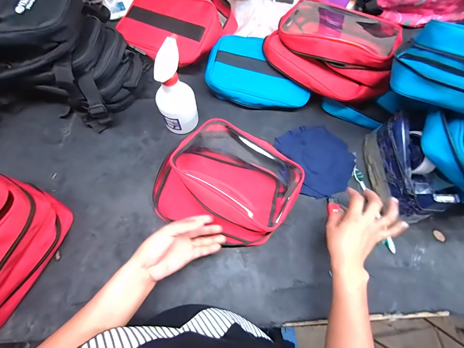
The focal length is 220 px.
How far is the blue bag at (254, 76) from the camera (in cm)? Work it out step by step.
Edge pixels: (204, 80), (310, 92)
Actual size ~ 26.3 cm
Apparent size = sqrt((310 - 204)**2 + (92 - 80)**2) = 107 px
Distance from the camera = focal length * actual size / apparent size = 220 * 26.3 / 107 = 54.1 cm
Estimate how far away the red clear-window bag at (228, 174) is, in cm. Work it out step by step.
Edge pixels: (167, 156), (285, 218)
Actual size ~ 27.2 cm
Apparent size = sqrt((285 - 167)**2 + (218 - 156)**2) = 133 px
Distance from the camera = focal length * actual size / apparent size = 220 * 27.2 / 133 = 45.0 cm
